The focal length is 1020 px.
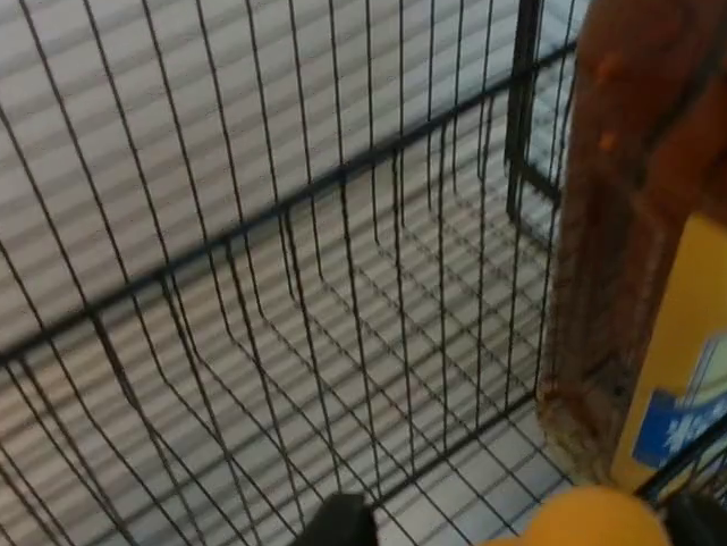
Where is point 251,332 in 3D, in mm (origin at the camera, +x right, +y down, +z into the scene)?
(-42, 23, 401)

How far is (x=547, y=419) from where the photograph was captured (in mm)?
308

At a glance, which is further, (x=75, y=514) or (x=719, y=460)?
(x=75, y=514)

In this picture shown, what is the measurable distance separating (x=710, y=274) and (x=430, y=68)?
0.816ft

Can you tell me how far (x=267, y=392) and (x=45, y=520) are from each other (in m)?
0.085

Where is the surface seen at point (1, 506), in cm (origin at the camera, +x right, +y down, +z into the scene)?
(-12.3, 8.1, 37.0)

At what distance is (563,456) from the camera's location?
314 mm

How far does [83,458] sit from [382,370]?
11.2 cm

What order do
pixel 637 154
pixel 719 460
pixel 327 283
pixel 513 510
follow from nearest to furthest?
pixel 637 154, pixel 719 460, pixel 513 510, pixel 327 283

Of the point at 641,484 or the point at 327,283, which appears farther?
the point at 327,283

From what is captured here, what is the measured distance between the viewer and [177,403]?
395mm

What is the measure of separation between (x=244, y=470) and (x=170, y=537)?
1.32 inches

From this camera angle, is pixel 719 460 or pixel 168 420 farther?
pixel 168 420

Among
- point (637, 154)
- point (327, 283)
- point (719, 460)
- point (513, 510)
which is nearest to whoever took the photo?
point (637, 154)

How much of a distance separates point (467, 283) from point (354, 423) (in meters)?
0.082

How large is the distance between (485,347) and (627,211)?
20.9 cm

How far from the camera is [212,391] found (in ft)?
1.310

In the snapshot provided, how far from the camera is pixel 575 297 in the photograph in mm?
246

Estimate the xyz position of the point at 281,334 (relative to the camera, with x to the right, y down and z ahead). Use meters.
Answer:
(-0.032, 0.024, 0.412)

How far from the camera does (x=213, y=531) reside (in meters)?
0.363

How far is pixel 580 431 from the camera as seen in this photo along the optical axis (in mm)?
284

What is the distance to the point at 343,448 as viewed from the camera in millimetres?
382

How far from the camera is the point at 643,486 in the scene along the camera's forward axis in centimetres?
24.9
